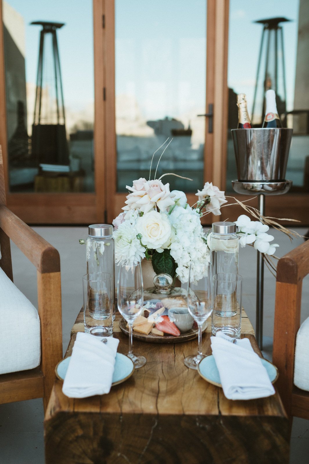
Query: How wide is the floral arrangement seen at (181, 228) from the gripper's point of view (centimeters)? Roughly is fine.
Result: 45 cm or so.
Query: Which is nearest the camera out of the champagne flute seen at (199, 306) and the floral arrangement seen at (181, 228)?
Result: The champagne flute, it seems.
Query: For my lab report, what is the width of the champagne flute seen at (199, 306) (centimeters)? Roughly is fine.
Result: Somewhere near 5 cm.
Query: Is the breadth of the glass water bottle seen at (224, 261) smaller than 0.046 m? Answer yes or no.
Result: No.
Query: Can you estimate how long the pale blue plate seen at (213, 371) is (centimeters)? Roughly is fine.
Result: I'd say 16 cm.
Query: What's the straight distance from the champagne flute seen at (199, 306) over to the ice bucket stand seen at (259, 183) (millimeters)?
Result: Roughly 753 mm.
